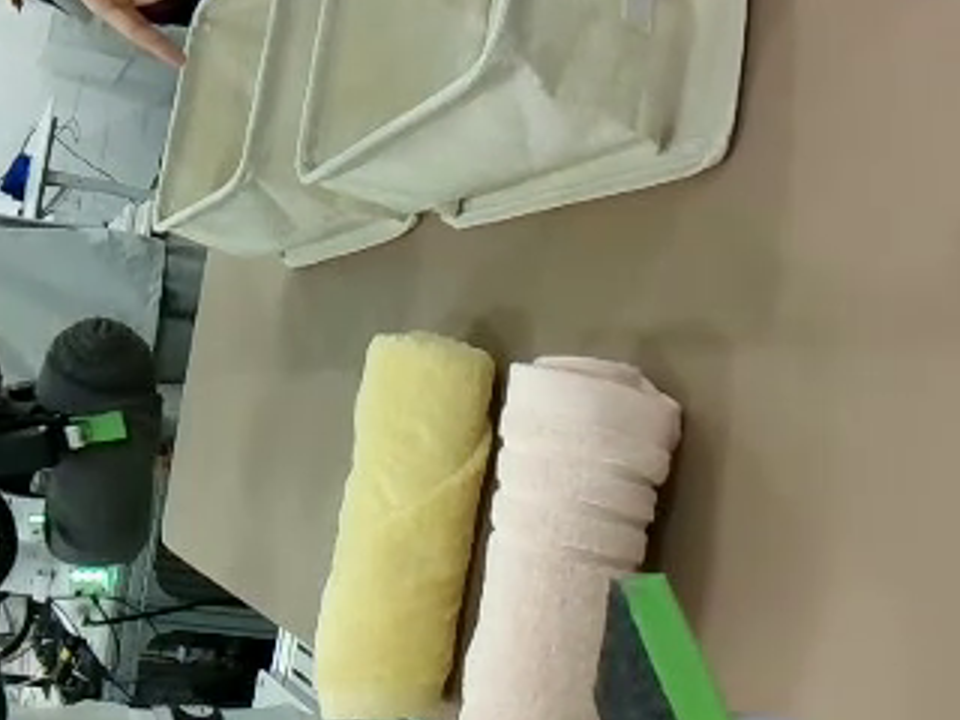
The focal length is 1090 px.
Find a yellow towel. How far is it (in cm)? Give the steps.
Pixel: (421, 445)
Opposite edges: (373, 717), (438, 338)
Size in the image = √((438 - 373)² + (717 - 338)²) = 385 px
Actual size ≈ 21.6 cm
Distance = focal length · actual size / size in the image = 1090 · 21.6 / 385 = 61.2 cm
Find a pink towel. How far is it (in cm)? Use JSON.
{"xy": [589, 430], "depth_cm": 44.8}
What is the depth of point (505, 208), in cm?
64.2
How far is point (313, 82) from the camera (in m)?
0.697
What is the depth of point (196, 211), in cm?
82.9
